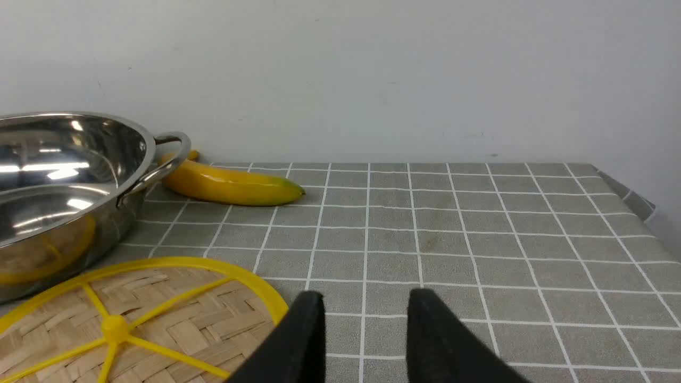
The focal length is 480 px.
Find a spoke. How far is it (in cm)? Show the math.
Position in the image: (202, 289)
Edges: (131, 323), (224, 278)
Span in pixels = √((224 − 131)² + (323 − 278)²) = 103 px
True span ≈ 7.6 cm
Depth = focal length × true span / span in pixels = 480 × 7.6 / 103 = 35.4 cm
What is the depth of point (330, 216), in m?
0.492
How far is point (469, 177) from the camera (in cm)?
56.3
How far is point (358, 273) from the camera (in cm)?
41.7
